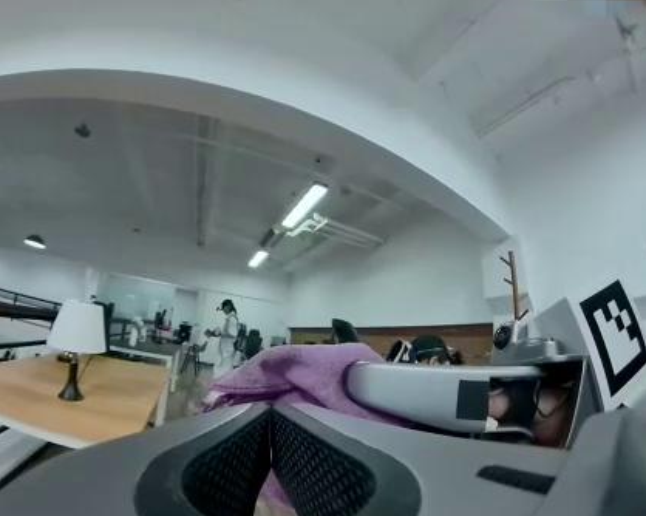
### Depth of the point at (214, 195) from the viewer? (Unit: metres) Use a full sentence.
The z-distance from the camera to the point at (214, 195) is 3.837 metres.

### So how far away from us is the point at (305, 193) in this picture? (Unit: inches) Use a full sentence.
Looking through the camera, the point at (305, 193) is about 118.9 inches away.

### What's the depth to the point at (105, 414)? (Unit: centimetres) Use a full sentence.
Looking through the camera, the point at (105, 414) is about 45.5 centimetres away.

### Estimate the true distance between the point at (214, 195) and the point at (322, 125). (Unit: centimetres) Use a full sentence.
A straight line from the point at (214, 195) to the point at (322, 125) would be 329.0 centimetres long.

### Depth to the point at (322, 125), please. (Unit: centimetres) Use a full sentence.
The camera is separated from the point at (322, 125) by 120.3 centimetres.

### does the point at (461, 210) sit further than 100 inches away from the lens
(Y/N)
N.

